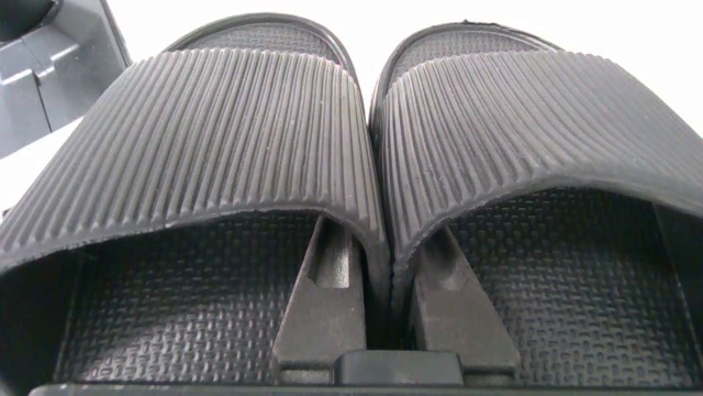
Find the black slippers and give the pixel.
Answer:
[253,121]

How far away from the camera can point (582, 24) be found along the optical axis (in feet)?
1.06
